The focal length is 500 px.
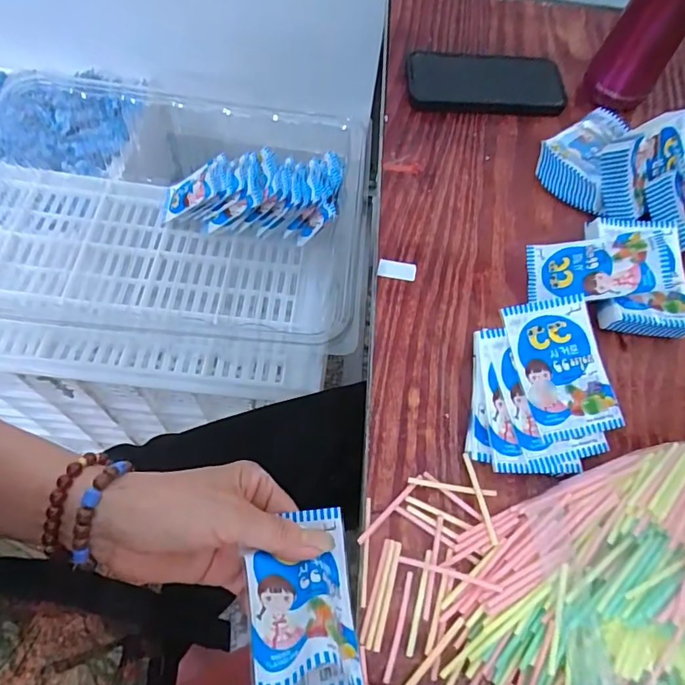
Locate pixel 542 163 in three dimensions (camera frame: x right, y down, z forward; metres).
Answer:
(0.187, -0.168, 0.465)

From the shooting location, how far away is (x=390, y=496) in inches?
13.42

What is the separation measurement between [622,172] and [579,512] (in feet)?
0.995

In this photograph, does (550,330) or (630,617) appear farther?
(550,330)

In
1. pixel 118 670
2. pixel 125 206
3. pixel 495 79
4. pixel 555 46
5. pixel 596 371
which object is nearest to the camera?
pixel 118 670

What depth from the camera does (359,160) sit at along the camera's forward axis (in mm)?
587

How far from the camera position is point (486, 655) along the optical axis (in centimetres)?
29.5

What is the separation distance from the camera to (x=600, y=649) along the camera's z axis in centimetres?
28.2

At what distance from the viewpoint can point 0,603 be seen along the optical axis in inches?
11.39

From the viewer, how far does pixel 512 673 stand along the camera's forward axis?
29.3cm

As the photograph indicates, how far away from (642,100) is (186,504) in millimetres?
601

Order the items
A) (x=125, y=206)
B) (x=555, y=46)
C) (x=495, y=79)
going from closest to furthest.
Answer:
(x=495, y=79) → (x=555, y=46) → (x=125, y=206)

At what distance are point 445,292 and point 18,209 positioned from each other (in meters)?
0.624

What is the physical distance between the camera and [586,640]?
0.938 ft

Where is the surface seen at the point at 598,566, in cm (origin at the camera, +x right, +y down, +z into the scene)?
(15.6, 13.7, 30.4)

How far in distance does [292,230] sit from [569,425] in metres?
0.453

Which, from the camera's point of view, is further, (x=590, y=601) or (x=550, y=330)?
(x=550, y=330)

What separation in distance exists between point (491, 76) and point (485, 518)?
0.447m

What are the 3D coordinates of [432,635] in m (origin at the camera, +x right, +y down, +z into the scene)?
(0.054, 0.178, 0.302)

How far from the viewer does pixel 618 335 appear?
0.414 meters

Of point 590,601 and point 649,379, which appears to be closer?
point 590,601

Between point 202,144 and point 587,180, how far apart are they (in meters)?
0.922

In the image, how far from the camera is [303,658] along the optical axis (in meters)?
0.224
